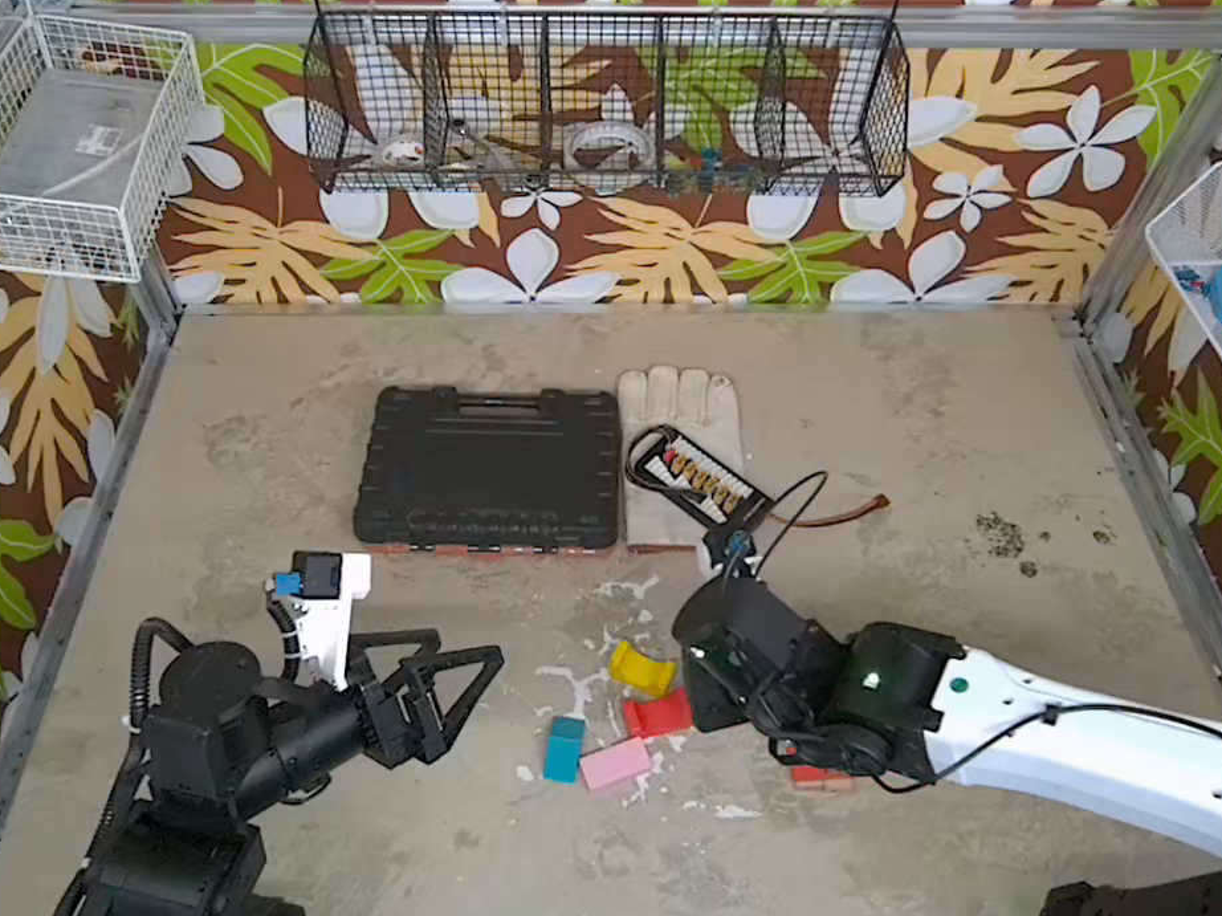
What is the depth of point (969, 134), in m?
1.07
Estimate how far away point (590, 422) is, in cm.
105.4
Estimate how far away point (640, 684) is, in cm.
90.6
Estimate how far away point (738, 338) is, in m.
1.21
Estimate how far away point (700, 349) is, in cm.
120.6
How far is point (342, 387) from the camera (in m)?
1.15
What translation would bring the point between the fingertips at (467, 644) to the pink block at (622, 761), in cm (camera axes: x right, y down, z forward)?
12.1, 14.1, 15.0
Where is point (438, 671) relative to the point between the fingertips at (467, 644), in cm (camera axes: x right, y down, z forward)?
-0.9, -0.3, -8.2
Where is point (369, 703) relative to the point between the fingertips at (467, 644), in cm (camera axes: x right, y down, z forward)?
-5.2, 1.5, -9.3
